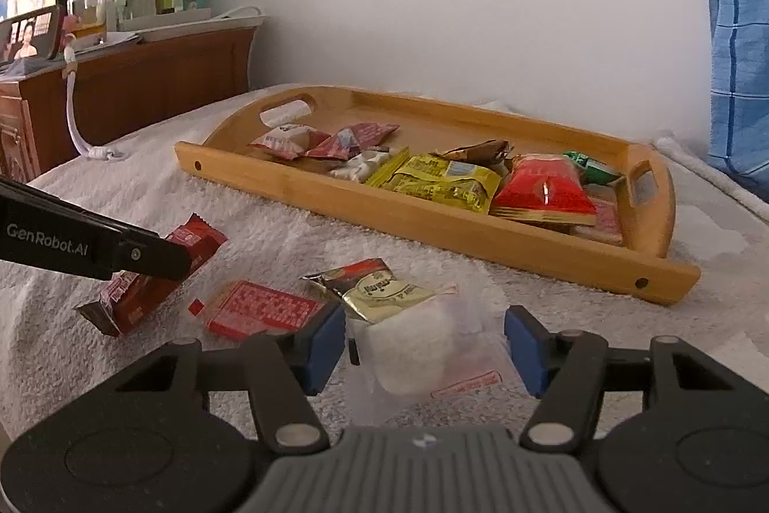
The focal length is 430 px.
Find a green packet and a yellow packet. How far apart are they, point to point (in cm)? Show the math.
Green packet: pixel (594, 173), depth ≈ 32.5 cm
Yellow packet: pixel (465, 185), depth ≈ 26.6 cm
Gap in the image plane ≈ 11.0 cm
Depth gap = 32.5 − 26.6 = 5.9 cm
Straight-line distance = √(gap in the image plane² + depth gap²) = √(11.0² + 5.9²) = 12.5 cm
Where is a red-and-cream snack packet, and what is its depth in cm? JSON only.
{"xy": [122, 303], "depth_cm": 16.1}
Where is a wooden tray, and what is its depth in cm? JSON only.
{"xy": [639, 270], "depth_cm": 21.0}
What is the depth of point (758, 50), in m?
0.441
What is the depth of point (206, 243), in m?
0.207
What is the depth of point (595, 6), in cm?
58.9
